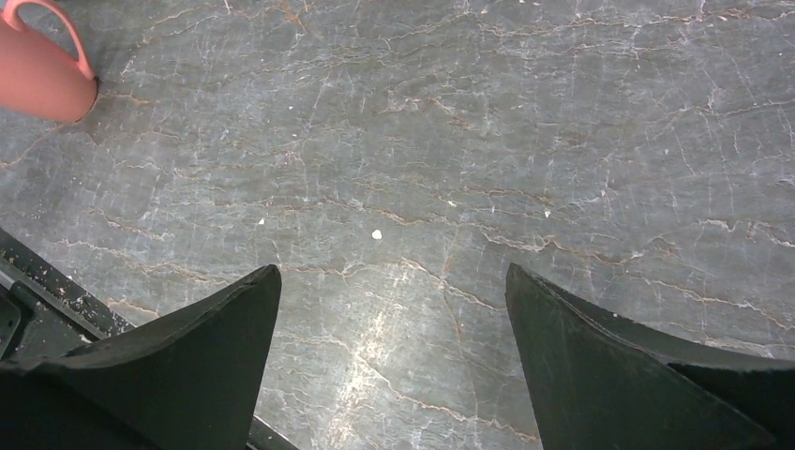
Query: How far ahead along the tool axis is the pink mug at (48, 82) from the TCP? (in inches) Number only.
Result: 10
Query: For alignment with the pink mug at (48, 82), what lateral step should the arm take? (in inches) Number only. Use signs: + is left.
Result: 13
